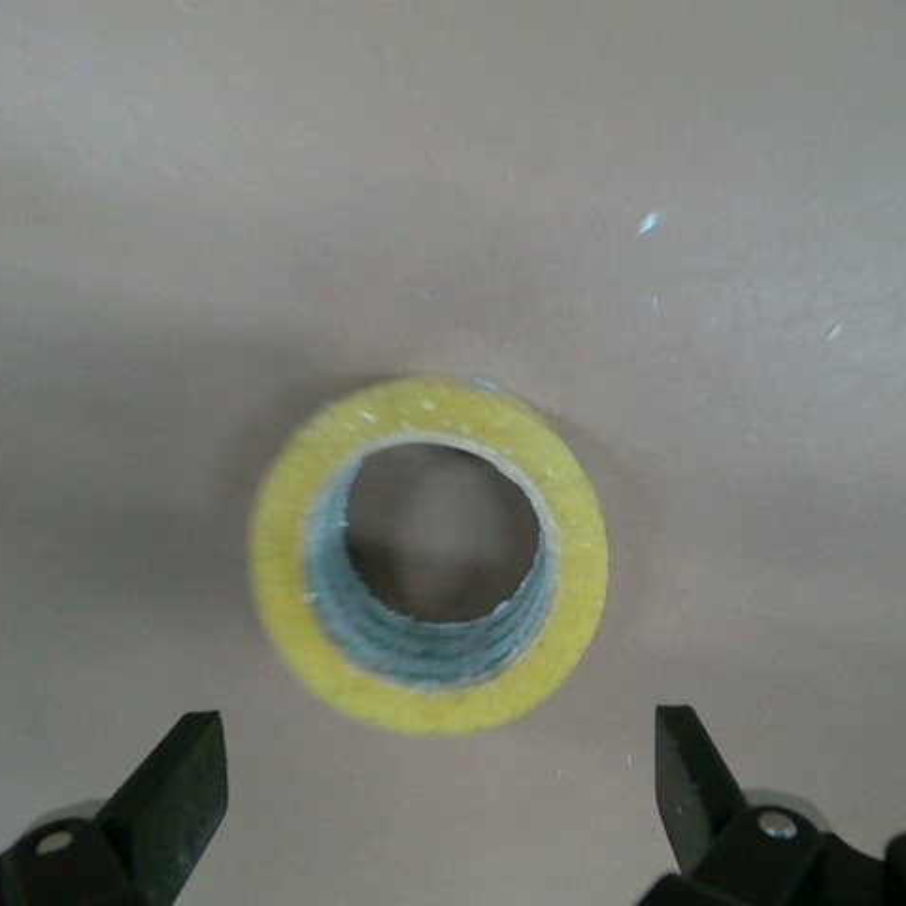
Query: How wide is the tape from the gripper's point of view? No need to be exact.
Result: It measures about 0.11 m.
Query: Report the depth value at the tape. No need to be exact.
Result: Somewhere near 0.24 m.
